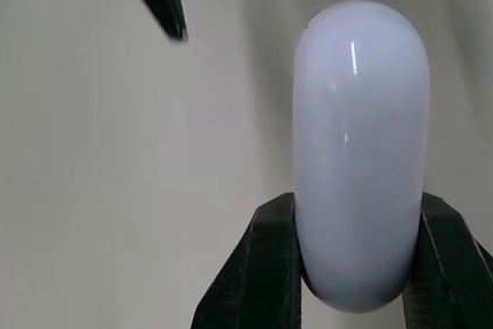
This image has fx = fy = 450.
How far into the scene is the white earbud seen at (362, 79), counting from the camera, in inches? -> Looks like 2.6 inches.
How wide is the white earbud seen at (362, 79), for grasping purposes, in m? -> It's about 0.021 metres across.
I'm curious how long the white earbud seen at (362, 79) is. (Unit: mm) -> My estimate is 50 millimetres.
